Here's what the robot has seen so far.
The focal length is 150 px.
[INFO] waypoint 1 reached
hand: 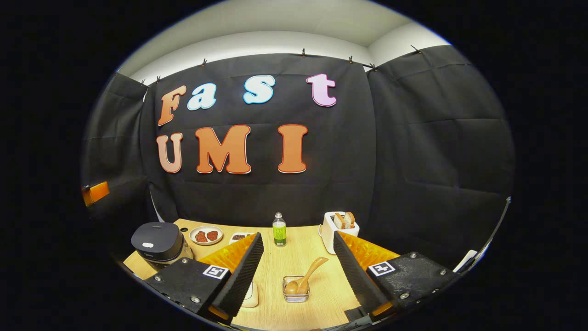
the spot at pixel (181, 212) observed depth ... 838 millimeters
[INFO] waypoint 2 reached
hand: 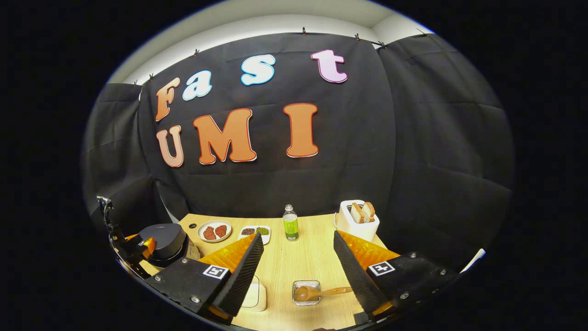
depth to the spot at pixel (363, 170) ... 803 millimeters
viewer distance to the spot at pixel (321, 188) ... 832 millimeters
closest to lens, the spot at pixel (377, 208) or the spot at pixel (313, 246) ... the spot at pixel (313, 246)
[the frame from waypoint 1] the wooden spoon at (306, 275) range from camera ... 309 millimeters
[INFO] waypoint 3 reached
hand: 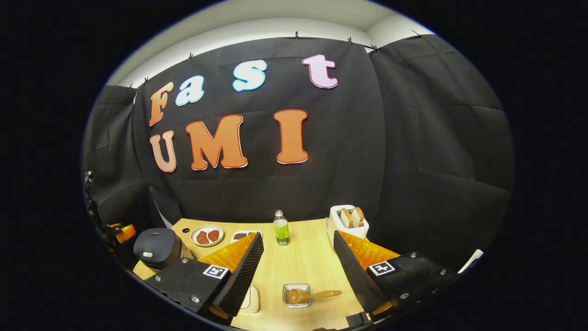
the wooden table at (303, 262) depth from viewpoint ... 472 millimeters
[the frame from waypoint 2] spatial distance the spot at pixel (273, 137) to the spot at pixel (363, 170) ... 550 millimeters
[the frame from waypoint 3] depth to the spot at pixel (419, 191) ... 560 millimeters
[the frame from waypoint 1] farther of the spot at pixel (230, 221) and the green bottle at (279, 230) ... the spot at pixel (230, 221)
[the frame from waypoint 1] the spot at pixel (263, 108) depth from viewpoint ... 804 millimeters
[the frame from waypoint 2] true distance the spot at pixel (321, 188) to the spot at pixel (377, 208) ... 468 millimeters
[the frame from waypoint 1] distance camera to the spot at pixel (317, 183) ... 906 millimeters
